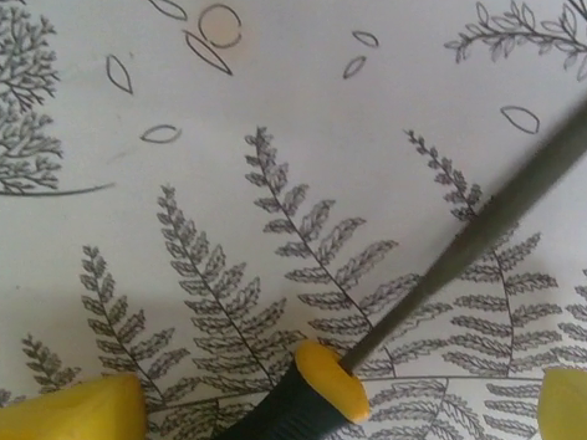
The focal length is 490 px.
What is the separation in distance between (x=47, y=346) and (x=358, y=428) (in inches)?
2.49

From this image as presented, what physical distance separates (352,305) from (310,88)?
4.2 cm

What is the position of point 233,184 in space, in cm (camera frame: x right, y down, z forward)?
(-1.1, -0.7, 9.1)

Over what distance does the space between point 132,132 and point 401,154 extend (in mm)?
49

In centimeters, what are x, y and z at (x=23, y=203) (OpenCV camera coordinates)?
(-4.8, -0.3, 9.0)

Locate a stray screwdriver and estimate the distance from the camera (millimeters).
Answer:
(286, 431), 92 millimeters

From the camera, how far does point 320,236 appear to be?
9.3 centimetres

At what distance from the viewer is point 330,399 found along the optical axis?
0.092 m

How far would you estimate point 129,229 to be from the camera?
9.1cm

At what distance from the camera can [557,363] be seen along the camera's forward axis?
0.326 ft

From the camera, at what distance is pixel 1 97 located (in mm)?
87

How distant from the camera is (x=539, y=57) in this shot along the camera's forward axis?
0.290 feet

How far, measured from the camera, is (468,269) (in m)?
0.095

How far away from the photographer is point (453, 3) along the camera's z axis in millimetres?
86

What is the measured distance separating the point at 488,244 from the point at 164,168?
0.210ft
